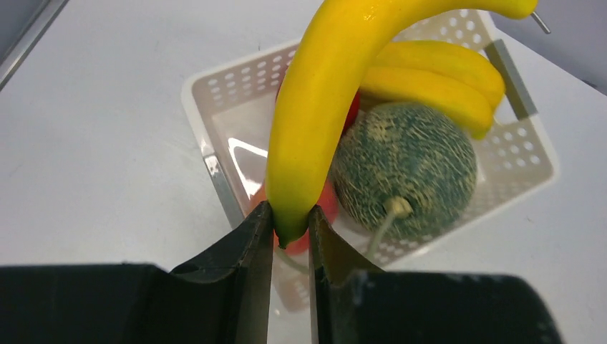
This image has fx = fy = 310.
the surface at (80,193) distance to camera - 0.303 metres
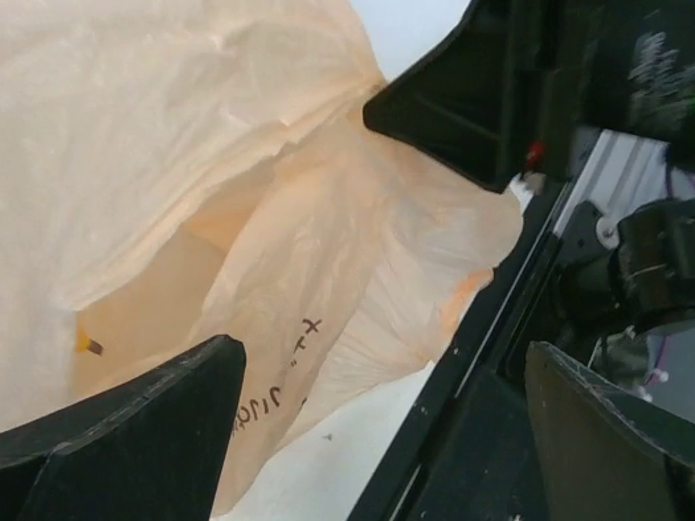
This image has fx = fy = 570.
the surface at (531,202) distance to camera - 0.480 metres
